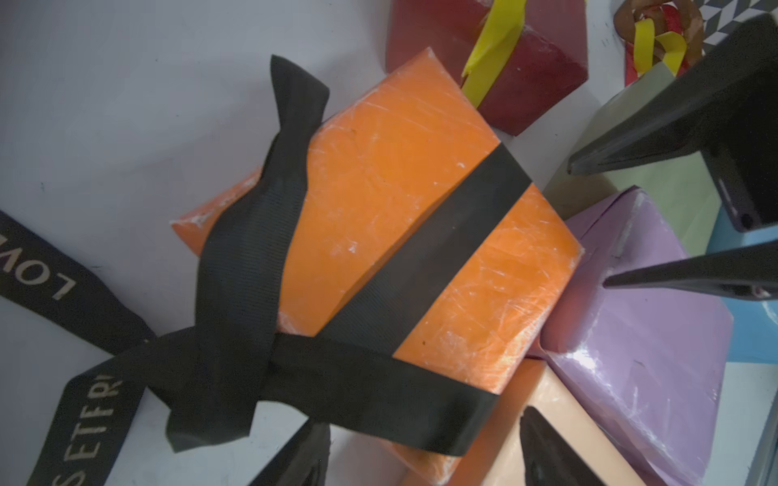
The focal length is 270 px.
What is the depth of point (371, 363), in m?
0.104
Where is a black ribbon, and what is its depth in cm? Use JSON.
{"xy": [247, 367], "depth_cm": 9.6}
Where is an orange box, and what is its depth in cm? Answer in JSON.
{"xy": [398, 149], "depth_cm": 12.2}
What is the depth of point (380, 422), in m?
0.104
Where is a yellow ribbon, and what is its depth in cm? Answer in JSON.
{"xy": [503, 27], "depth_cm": 16.8}
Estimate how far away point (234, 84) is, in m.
0.180
